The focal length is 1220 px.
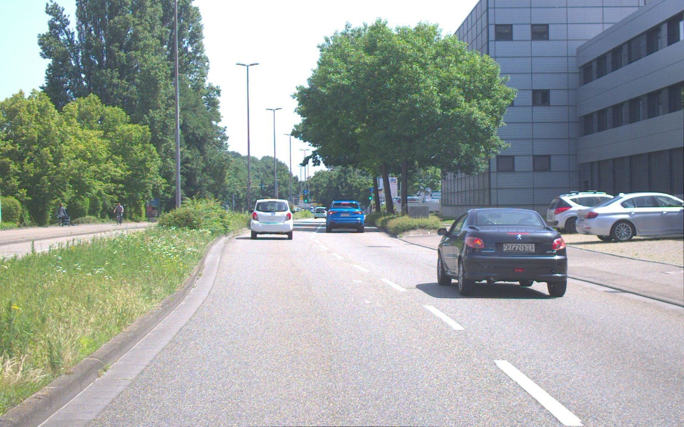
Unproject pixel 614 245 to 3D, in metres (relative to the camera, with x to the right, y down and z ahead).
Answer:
(8.12, 1.08, 36.12)

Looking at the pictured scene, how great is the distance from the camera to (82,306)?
43.4 feet

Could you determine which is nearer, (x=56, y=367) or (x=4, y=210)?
(x=56, y=367)

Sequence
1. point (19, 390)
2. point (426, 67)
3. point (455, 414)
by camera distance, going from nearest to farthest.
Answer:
point (19, 390) → point (455, 414) → point (426, 67)

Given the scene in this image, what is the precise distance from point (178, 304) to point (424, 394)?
7132 millimetres

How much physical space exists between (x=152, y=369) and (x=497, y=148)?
58573mm

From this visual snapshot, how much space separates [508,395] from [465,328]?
5135mm

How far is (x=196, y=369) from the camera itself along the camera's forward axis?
1110cm

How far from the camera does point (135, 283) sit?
57.3ft

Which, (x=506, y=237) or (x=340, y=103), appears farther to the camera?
(x=340, y=103)

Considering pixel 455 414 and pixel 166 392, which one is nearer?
pixel 455 414

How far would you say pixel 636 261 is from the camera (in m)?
28.7

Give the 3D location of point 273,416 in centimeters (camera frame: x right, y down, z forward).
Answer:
(-47, 145, 859)

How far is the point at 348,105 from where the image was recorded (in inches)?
2523

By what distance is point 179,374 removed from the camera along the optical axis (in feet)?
34.9

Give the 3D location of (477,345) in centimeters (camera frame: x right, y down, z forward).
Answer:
(146, 143, 1291)

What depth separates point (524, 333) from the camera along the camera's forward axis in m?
14.1

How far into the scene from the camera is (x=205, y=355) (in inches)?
472

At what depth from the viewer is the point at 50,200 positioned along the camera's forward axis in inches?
3041

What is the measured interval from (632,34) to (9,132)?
1504 inches

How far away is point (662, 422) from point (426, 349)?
4354 millimetres

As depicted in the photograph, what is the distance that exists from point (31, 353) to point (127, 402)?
35.2 inches

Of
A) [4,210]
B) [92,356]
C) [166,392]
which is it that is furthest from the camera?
[4,210]
